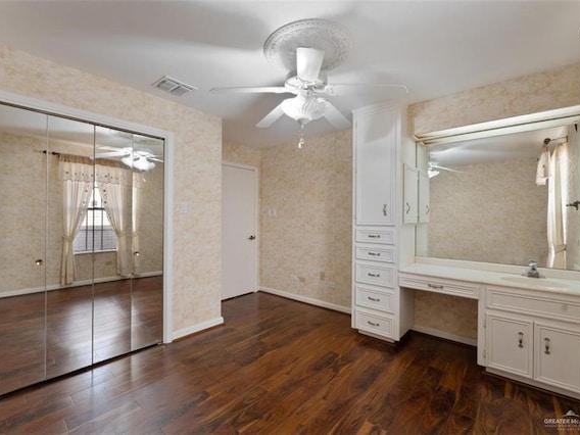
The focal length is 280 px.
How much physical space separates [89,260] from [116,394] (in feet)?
3.44

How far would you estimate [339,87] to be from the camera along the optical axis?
6.18 feet

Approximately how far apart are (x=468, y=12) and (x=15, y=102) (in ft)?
9.72

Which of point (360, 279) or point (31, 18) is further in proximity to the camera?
point (360, 279)

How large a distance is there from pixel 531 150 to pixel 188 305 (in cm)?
363

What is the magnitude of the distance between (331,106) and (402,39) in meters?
0.59

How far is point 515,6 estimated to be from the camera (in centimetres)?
159

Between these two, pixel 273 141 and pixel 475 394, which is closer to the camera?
pixel 475 394

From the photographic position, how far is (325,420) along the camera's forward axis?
176 cm

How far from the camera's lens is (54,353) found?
206 centimetres

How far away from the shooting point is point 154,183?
266 cm

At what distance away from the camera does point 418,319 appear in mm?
3168

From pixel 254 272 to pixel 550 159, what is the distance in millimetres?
3827

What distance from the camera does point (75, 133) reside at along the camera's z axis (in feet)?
7.02

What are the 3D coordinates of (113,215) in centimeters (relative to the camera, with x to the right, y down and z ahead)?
(-156, -1, 236)

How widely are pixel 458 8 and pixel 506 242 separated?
210 cm

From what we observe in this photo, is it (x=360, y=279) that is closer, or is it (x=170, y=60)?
(x=170, y=60)

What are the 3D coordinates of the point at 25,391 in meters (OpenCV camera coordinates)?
(-1.89, 1.24, 1.87)

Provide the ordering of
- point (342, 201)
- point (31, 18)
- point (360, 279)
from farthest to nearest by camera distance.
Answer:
point (342, 201), point (360, 279), point (31, 18)

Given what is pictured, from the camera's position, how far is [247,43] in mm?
1830

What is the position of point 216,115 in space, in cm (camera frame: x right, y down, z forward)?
(-84, -116, 313)

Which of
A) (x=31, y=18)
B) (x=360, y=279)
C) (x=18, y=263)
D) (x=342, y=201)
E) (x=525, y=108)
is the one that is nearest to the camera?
(x=31, y=18)

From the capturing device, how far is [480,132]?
9.24 feet
